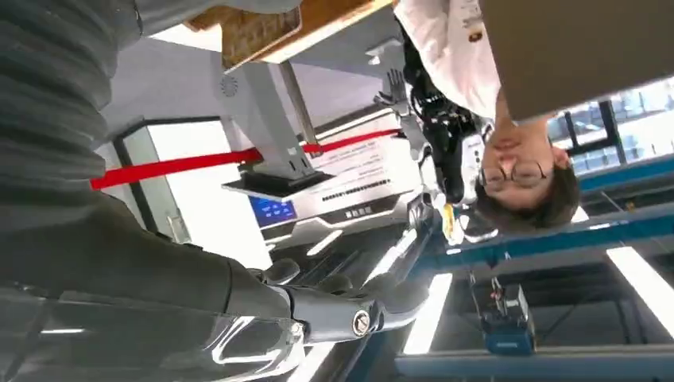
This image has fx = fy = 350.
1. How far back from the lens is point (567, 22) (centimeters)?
24.7 cm
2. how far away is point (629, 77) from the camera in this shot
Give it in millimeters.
227 mm
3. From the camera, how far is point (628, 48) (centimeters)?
22.8 cm
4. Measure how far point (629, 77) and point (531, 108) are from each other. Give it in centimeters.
5.9 cm
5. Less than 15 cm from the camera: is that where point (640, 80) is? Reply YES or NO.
NO
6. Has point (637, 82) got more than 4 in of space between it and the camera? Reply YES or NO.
YES
